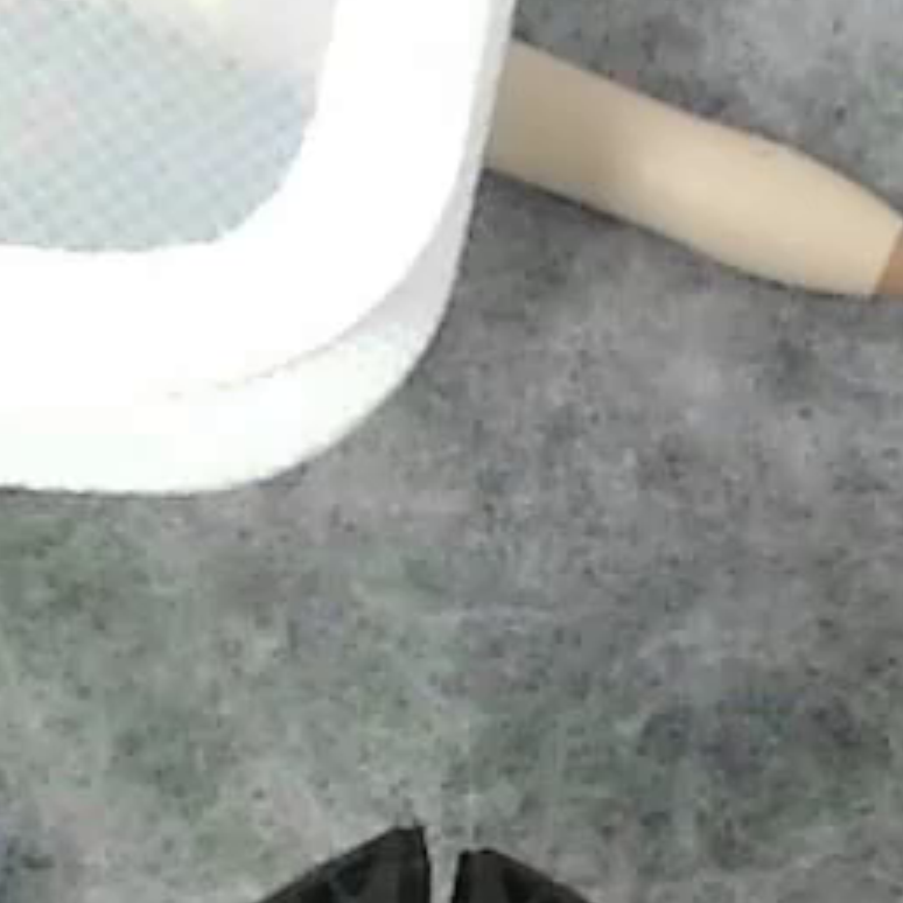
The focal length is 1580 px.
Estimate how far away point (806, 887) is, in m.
0.134
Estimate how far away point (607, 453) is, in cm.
13.9
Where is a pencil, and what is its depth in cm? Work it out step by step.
Position in the image: (701, 180)
Edge pixels: (697, 255), (745, 131)
Span in pixels = √((745 − 697)² + (255 − 131)²) = 133 px
Physical span ≈ 1.1 cm
Distance = focal length × physical span / span in pixels = 1580 × 1.1 / 133 = 13.1 cm
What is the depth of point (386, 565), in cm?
14.1
